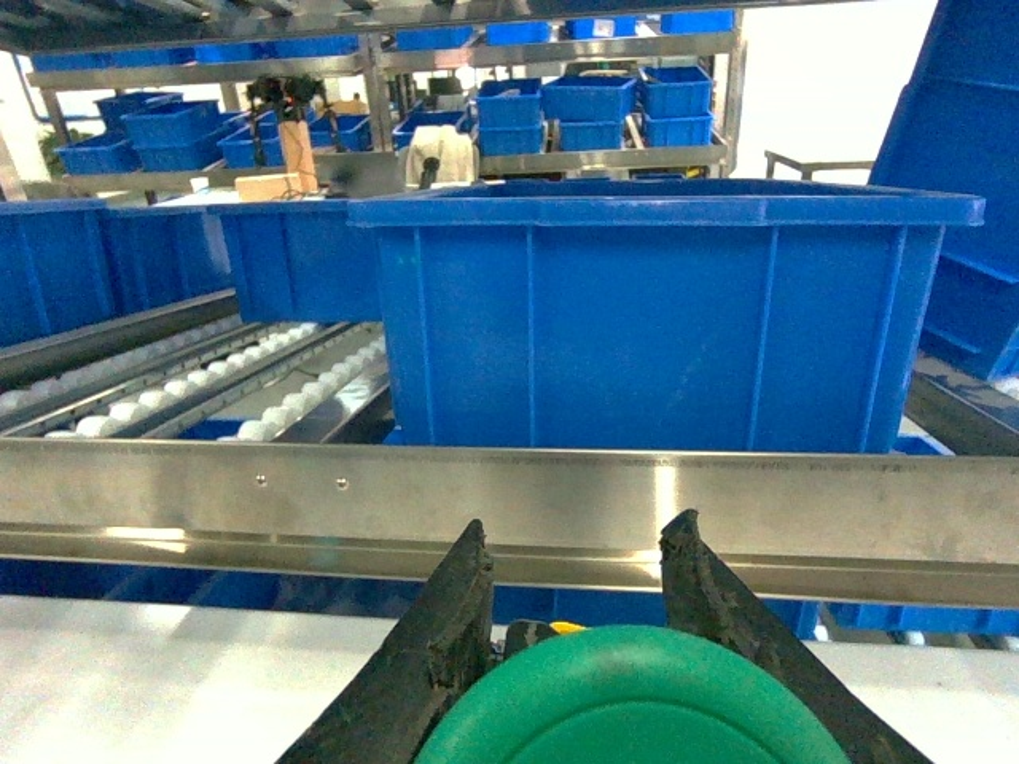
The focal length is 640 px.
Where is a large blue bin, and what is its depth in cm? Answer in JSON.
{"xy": [653, 317], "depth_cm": 37.3}
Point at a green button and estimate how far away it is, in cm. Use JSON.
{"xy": [637, 701], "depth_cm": 6.6}
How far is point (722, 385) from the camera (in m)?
0.381
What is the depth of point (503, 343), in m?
0.389
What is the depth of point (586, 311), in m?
0.376
